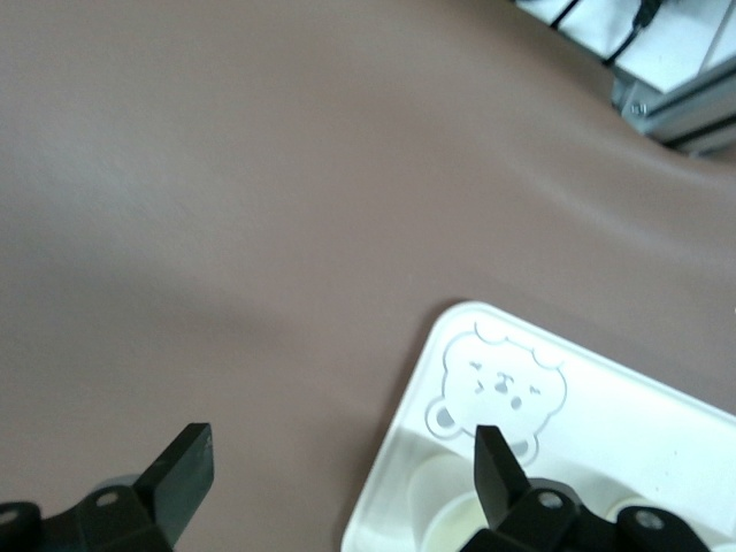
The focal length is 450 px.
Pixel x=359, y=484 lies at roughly 32.1 centimetres from the camera.
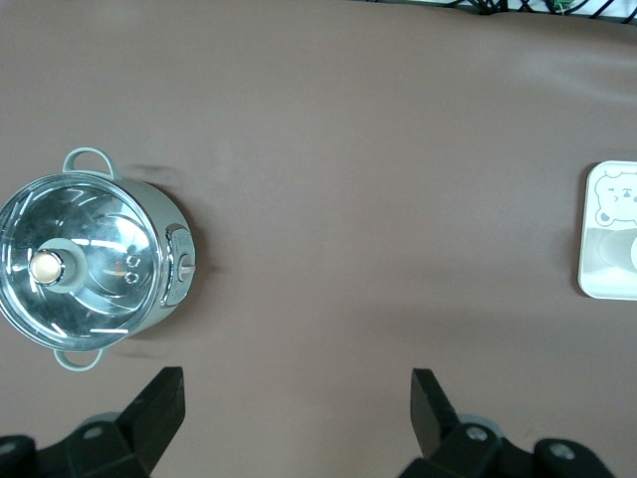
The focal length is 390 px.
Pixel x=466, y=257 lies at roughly 63.1 centimetres from the camera.
